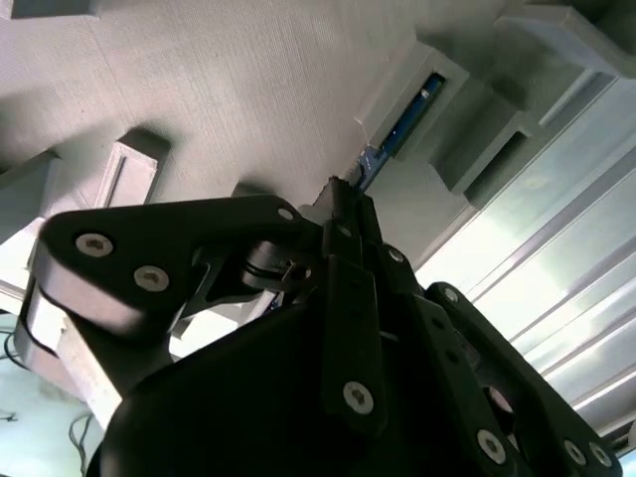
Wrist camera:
What distance separates the spot at <57, 26> from the camera? Use centimeters. Answer: Around 13.5 cm
Estimate how far from the lens the spot at <190, 344> is. Use centimeters. Answer: Around 23.0 cm
Along the viewing direction, how far away is the spot at <238, 16>? Use centimeters. Answer: Around 13.3 cm
